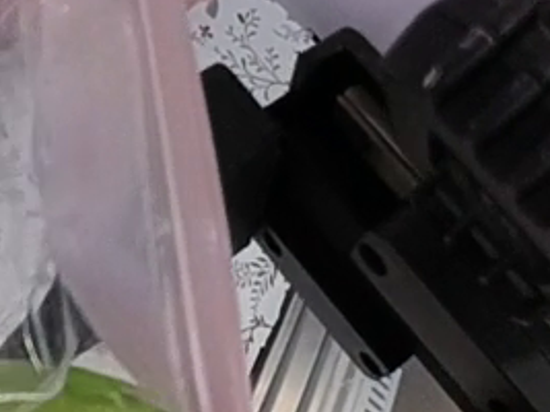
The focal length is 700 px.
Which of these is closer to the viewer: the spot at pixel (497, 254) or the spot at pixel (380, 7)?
the spot at pixel (497, 254)

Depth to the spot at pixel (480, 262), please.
12.5 cm

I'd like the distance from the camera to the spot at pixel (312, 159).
15.2 cm

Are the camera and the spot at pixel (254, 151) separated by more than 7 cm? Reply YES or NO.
YES

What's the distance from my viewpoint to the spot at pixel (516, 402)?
12.3 cm

